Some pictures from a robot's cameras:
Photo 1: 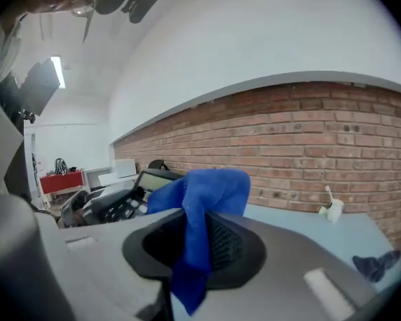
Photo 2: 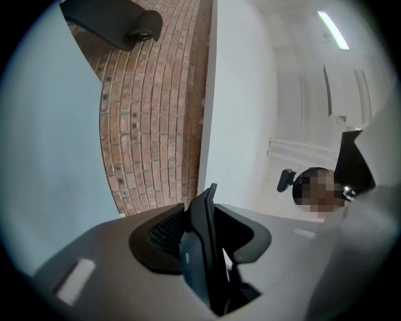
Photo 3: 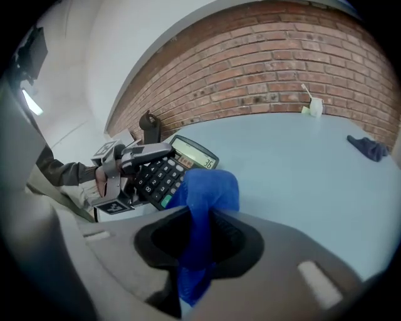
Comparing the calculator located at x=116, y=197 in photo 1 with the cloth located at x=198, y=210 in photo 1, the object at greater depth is the calculator.
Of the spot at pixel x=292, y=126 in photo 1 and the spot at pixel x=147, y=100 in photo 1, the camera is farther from the spot at pixel x=147, y=100 in photo 1.
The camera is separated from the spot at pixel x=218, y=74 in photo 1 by 49.1 cm.
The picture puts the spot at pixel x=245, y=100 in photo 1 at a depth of 56.0 cm.
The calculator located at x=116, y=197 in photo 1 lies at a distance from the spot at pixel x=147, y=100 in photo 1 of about 118.0 cm.
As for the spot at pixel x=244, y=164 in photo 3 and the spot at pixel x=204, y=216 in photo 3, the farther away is the spot at pixel x=244, y=164 in photo 3.
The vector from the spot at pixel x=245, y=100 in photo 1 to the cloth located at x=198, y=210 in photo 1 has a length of 67.2 cm.
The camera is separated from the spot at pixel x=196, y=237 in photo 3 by 8.9 cm.
